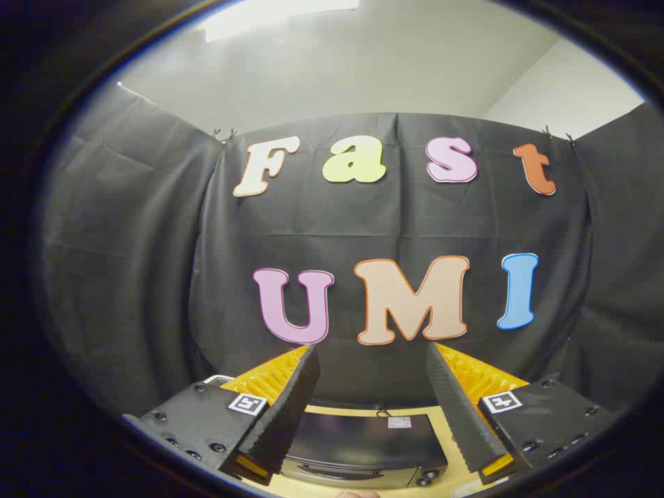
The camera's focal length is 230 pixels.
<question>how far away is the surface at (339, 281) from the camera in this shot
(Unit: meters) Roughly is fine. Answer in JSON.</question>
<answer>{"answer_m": 0.73}</answer>
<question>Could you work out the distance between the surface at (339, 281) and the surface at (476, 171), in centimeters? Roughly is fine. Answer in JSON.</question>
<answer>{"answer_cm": 71}</answer>
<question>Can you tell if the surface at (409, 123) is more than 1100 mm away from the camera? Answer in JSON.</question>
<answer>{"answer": false}</answer>
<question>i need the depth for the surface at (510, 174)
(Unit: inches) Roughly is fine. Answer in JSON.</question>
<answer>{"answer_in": 26}</answer>
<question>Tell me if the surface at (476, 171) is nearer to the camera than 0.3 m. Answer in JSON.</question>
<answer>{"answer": false}</answer>
